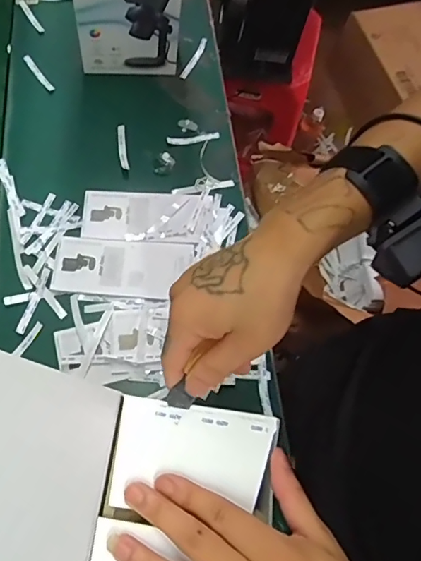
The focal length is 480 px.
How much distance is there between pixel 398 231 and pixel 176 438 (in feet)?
0.674

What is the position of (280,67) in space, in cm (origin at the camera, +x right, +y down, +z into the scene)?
(15.6, -49.4, 107.6)

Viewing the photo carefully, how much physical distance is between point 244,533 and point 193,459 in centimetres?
5.4

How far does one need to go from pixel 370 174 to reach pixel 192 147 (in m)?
0.430

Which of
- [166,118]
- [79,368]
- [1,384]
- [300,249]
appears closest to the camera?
[1,384]

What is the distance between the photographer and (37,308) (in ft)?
1.943

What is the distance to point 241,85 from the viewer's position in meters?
1.156

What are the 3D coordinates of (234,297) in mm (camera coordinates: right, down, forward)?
(13, 8, 316)

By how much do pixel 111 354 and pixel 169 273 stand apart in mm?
127

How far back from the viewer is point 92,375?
22.59 inches

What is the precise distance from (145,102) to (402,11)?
123.7cm

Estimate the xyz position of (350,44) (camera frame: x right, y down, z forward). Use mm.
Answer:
(480, -832, 1660)

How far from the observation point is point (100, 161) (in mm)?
677

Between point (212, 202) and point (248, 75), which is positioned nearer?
point (212, 202)

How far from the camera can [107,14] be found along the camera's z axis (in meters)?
0.624

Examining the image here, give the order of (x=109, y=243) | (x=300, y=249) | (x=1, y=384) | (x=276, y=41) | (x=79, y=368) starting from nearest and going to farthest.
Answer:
(x=1, y=384), (x=300, y=249), (x=79, y=368), (x=109, y=243), (x=276, y=41)

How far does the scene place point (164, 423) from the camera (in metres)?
0.352

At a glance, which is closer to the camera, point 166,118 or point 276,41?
point 166,118

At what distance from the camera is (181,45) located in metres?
0.788

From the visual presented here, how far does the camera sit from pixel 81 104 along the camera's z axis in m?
0.704

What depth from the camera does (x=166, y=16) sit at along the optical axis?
64.0 centimetres

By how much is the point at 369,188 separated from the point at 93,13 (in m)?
0.509

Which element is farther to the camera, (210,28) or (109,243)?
(210,28)
